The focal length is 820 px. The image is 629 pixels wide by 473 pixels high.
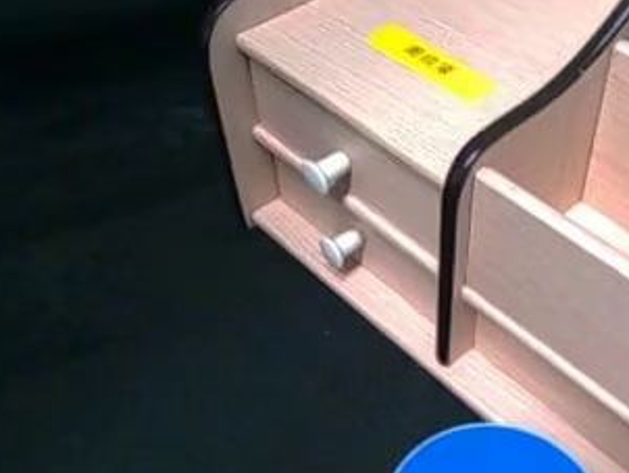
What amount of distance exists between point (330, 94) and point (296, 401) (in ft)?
0.336

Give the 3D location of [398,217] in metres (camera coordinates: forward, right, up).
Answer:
(0.266, 0.028, 0.006)

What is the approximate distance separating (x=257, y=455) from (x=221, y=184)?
13.7 cm

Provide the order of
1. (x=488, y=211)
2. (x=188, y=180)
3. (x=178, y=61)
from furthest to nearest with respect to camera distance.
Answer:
(x=178, y=61) > (x=188, y=180) > (x=488, y=211)

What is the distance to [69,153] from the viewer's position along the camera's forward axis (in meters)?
0.390

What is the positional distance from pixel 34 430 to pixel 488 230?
0.551 feet

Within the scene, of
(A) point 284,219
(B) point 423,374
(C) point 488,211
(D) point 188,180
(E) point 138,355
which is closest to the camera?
(C) point 488,211

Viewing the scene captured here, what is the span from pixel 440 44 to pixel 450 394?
0.387 feet

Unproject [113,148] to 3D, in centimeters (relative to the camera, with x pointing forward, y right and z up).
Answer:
(38.9, -8.9, 3.8)

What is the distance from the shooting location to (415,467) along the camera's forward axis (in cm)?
19.9

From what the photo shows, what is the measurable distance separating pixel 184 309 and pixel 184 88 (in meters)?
0.144

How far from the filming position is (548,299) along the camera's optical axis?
0.721 ft

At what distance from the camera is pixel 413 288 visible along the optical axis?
0.288m

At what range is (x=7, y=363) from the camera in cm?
30.6

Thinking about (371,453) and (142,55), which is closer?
(371,453)

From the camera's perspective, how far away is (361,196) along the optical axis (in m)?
0.279

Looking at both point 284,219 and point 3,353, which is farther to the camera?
point 284,219

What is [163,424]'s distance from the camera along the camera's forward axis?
0.919 feet

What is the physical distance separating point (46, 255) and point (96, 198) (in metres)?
0.036

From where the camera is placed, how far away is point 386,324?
0.971 ft

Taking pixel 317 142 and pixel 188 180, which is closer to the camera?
pixel 317 142

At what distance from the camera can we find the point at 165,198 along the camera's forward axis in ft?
1.189

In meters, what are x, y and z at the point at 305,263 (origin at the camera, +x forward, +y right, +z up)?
(0.323, -0.003, -0.011)
